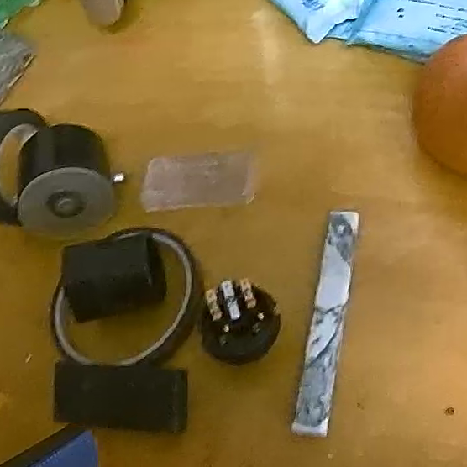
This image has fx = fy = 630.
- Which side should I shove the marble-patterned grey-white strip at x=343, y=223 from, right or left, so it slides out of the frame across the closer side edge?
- Left
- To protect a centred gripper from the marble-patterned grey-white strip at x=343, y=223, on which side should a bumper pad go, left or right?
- Right
